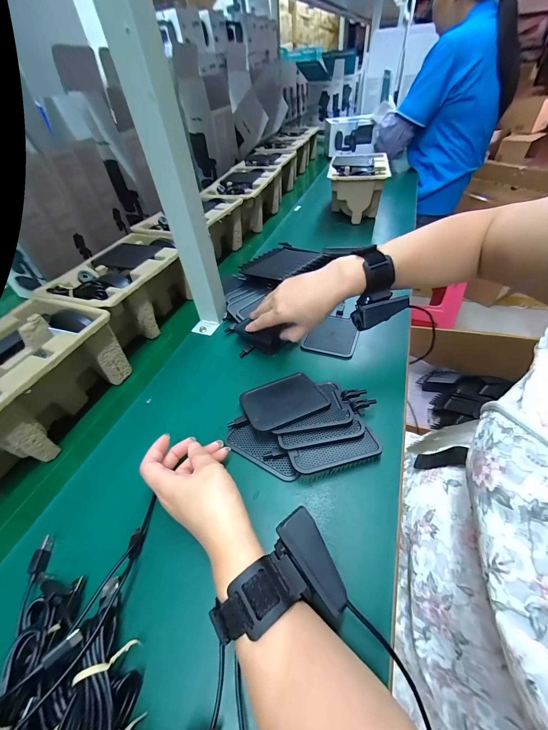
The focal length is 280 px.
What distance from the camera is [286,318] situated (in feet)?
1.187

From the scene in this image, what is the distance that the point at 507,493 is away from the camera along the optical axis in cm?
18.6

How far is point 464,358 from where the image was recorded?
974 mm

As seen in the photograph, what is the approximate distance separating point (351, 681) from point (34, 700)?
0.687ft

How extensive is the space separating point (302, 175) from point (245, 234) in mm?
609

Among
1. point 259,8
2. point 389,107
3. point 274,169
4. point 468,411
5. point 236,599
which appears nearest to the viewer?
point 236,599

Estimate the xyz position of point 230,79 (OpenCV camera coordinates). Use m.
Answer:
(-0.162, -1.071, 1.054)

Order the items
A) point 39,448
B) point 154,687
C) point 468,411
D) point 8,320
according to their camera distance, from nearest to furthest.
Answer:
1. point 154,687
2. point 39,448
3. point 8,320
4. point 468,411

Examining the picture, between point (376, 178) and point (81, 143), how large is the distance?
66.2cm

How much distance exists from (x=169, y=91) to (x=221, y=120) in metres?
0.737

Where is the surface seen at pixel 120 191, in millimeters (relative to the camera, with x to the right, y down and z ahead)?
(-398, -451, 730)

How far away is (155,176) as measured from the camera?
0.346m

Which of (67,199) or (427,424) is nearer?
(67,199)

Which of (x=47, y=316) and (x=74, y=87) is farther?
(x=74, y=87)

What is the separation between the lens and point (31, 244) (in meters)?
0.533

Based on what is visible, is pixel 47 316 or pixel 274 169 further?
pixel 274 169

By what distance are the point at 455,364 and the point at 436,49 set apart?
3.061 ft

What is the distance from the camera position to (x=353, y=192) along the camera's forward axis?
67.7 centimetres

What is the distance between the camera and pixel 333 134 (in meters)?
1.162

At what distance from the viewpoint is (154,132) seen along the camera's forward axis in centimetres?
31.0

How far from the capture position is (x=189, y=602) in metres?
0.255

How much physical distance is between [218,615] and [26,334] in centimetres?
39.3

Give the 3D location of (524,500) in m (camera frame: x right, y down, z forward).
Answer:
(0.158, 0.085, 0.177)
